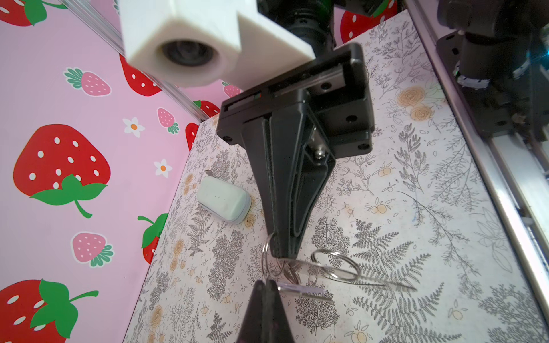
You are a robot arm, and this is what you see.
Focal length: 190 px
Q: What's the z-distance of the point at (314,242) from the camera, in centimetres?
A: 31.1cm
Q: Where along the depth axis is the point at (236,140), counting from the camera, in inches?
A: 5.8in
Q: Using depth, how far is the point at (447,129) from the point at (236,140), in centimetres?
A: 31.2cm
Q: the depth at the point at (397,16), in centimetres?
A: 42.3cm
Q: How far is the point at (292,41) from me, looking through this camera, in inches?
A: 3.7in
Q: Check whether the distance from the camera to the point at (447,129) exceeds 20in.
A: nope
